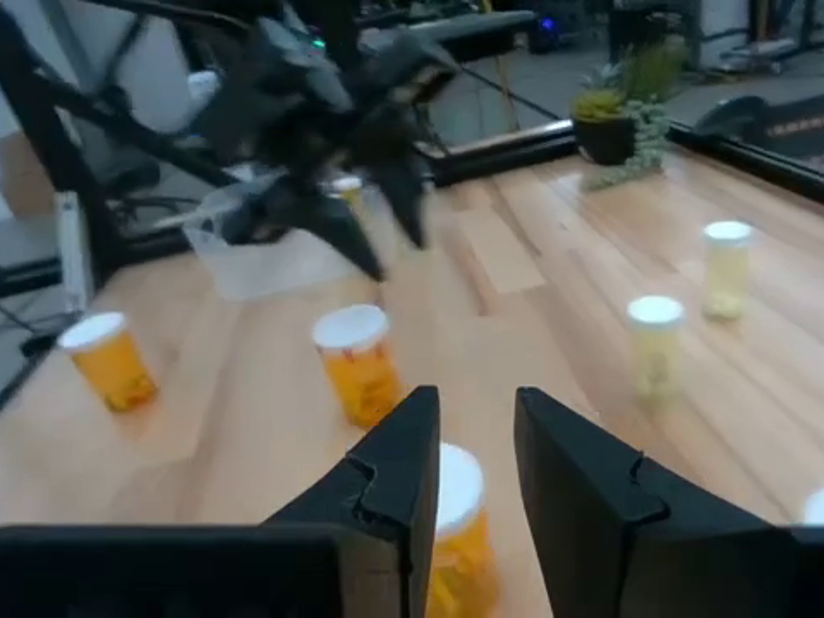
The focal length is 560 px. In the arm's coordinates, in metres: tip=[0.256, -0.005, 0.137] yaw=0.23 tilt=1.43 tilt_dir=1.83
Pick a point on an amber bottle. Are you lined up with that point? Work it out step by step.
Amber bottle: pixel (450, 522)
Going straight down, the gripper lands: below the image
Gap right in the image ≈ -0.022 m
Gap up in the image ≈ 0.050 m
Image right, in the arm's axes = (cos(yaw), sin(yaw)) = (cos(0.23), sin(0.23)) = (0.974, 0.228)
Image up, in the arm's axes = (-sin(yaw), cos(yaw)) = (-0.228, 0.974)
Move = gap right × image right + gap up × image up = -0.022 × (0.974, 0.228) + 0.050 × (-0.228, 0.974) = (-0.033, 0.044) m
Goal = tip + move = (0.256, -0.005) + (-0.033, 0.044) = (0.223, 0.039) m
Length of the move = √((-0.033)² + 0.044²) = 0.055 m
Lined up (within 0.02 m)? 0.055 ≥ 0.02, so no
